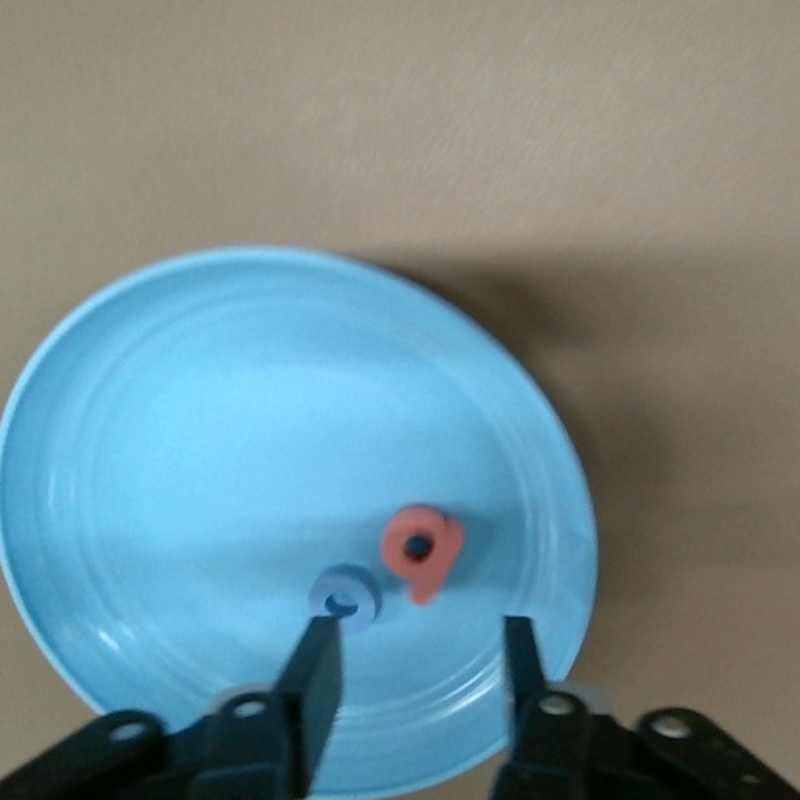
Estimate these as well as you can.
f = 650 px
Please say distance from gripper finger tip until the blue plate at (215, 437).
approx 10.5 centimeters
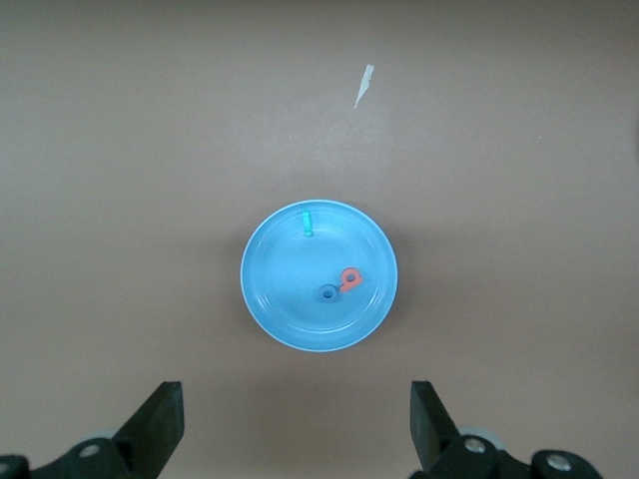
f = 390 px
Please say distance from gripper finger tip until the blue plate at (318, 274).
approx 34.4 centimeters
